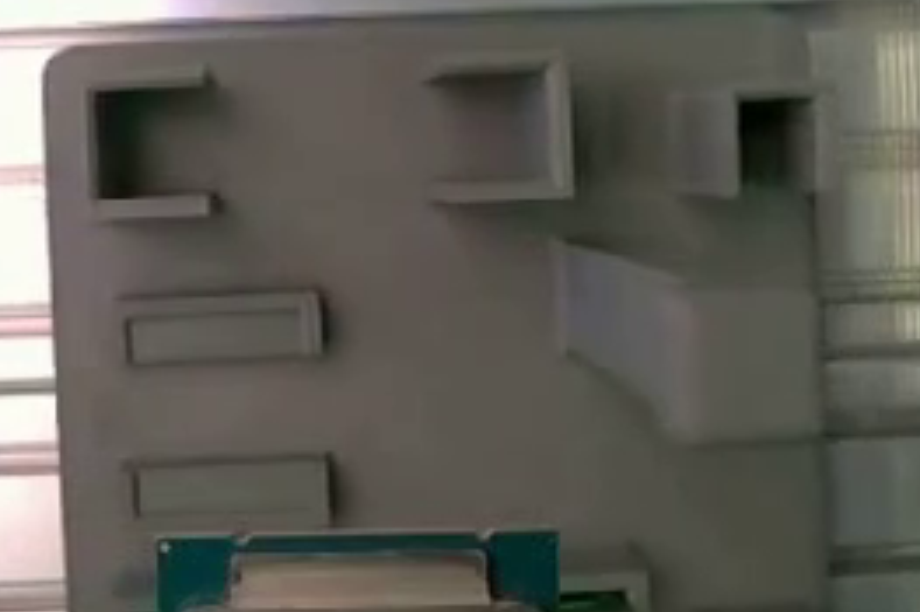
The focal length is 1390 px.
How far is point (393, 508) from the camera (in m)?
0.391
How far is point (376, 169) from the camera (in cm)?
39.0
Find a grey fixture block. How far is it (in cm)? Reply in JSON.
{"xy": [718, 354], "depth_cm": 25.3}
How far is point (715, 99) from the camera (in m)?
0.354
